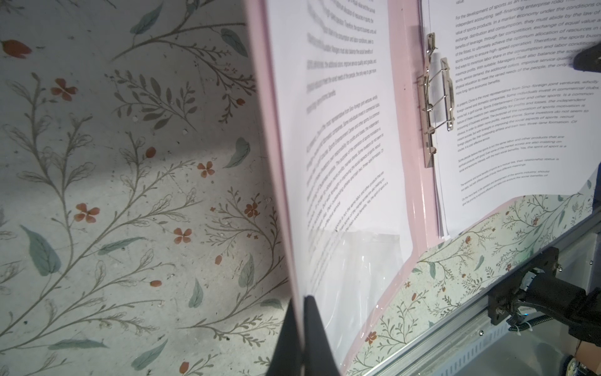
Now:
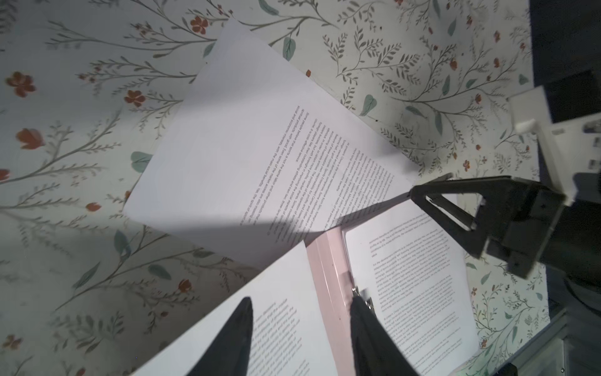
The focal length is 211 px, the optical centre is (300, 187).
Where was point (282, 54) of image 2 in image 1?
out of view
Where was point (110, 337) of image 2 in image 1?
[181, 115]
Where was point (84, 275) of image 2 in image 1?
[144, 19]
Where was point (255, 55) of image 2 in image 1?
out of view
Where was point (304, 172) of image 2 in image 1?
out of view
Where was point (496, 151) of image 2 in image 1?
out of view
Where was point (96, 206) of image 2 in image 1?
out of view
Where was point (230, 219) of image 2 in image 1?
out of view
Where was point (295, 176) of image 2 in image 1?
out of view
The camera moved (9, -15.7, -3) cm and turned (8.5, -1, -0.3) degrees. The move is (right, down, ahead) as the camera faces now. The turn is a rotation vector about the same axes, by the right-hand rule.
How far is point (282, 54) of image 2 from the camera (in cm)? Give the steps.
In image 1: out of view, so can't triangulate
Depth ≈ 23.5 cm
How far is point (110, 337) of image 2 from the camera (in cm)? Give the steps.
In image 1: (181, 115)
Lens distortion: small, but non-square pixels can throw off triangulation
Depth ≈ 19.5 cm
